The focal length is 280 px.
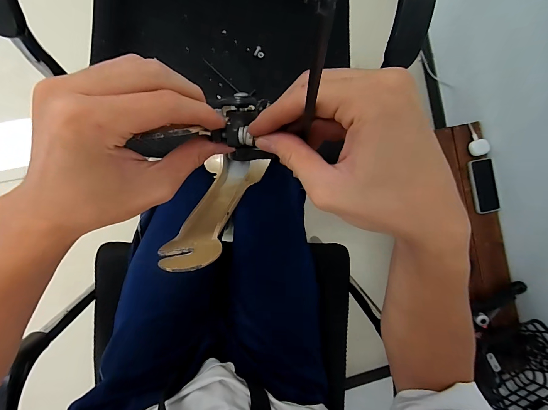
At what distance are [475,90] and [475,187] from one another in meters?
0.293

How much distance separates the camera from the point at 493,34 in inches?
30.34

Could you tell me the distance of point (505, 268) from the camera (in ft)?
2.851

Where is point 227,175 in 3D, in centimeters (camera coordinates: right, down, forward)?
(-6.2, -3.9, 36.9)

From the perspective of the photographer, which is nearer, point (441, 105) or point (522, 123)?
point (522, 123)

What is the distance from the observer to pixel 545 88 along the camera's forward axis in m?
0.621

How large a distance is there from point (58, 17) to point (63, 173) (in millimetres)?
1148

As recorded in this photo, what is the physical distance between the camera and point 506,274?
863mm

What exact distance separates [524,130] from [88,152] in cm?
90.9

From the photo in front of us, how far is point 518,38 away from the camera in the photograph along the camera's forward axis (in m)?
0.705

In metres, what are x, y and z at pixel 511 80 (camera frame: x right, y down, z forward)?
(0.615, -0.323, 0.720)

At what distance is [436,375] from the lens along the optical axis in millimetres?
244

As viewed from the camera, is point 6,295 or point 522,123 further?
point 522,123

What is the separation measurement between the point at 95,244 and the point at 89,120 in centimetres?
44.7

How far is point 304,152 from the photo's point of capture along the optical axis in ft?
0.556

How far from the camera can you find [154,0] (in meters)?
0.485

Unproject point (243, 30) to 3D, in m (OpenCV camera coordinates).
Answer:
(-0.056, -0.319, 0.509)

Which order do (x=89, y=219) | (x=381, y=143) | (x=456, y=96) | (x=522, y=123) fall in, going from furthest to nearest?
(x=456, y=96)
(x=522, y=123)
(x=89, y=219)
(x=381, y=143)

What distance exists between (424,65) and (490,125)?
1.126ft

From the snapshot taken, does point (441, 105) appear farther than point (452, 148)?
Yes

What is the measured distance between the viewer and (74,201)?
0.496 feet

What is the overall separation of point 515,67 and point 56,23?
4.495 feet

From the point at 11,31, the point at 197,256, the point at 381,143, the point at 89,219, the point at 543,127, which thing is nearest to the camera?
the point at 381,143
